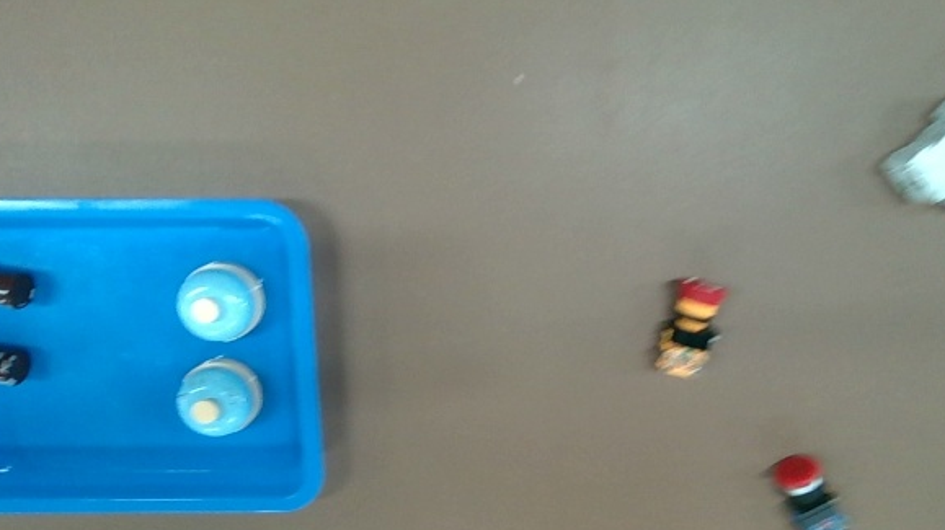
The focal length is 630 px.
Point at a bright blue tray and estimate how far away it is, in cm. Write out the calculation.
Pixel: (90, 436)
Opposite edges: (148, 201), (150, 511)
Span in pixels = sqrt((150 - 148)^2 + (511 - 201)^2) = 310 px
Physical span ≈ 26.0 cm
Depth = focal length * physical span / span in pixels = 630 * 26.0 / 310 = 52.8 cm
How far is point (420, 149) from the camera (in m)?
0.501
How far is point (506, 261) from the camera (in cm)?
52.5
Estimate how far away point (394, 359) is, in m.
0.543
